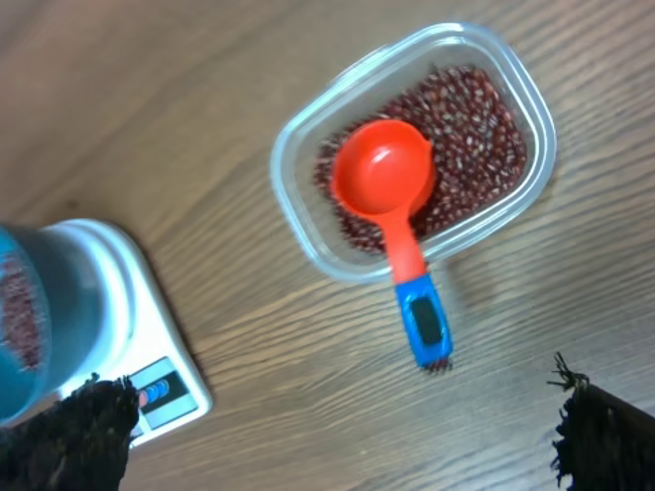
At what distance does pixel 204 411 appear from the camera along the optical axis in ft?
1.304

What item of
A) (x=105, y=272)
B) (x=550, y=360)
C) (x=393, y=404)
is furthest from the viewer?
(x=105, y=272)

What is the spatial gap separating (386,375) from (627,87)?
258 millimetres

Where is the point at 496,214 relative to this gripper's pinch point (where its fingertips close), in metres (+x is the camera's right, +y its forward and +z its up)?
(0.086, 0.141, 0.051)

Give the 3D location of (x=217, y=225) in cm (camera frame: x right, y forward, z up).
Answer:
(-9.5, 39.1, 1.7)

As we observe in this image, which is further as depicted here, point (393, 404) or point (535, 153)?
point (393, 404)

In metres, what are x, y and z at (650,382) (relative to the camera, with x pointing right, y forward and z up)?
(0.209, 0.273, -0.089)

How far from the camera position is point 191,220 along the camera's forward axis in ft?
1.318

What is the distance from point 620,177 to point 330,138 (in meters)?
0.189

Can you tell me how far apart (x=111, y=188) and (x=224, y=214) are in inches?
5.13

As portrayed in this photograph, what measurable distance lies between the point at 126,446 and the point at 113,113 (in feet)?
1.323

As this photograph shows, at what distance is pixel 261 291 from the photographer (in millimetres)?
380

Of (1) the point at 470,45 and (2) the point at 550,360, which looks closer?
(1) the point at 470,45

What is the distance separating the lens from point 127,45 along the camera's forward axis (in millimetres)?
414

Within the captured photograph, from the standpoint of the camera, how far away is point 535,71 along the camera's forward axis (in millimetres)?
284

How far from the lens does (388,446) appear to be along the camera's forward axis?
1.139 ft

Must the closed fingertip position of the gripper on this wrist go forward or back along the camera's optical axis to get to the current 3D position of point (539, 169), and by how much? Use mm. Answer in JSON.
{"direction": "forward", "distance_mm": 130}

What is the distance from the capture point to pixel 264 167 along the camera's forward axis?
369 mm

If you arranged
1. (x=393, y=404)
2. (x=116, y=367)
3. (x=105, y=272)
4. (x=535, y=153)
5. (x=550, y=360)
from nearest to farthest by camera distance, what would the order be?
(x=535, y=153), (x=550, y=360), (x=393, y=404), (x=105, y=272), (x=116, y=367)

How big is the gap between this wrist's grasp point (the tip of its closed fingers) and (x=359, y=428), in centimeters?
28.5

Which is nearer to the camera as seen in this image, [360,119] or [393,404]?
[360,119]

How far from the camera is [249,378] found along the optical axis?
0.393 m

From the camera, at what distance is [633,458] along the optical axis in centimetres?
7.2

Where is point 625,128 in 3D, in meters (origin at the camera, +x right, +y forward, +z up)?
(0.189, 0.267, 0.074)

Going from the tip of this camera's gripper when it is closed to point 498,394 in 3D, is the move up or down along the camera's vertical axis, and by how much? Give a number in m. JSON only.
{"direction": "down", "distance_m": 0.073}

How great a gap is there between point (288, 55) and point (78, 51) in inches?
9.00

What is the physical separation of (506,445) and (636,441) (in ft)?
0.905
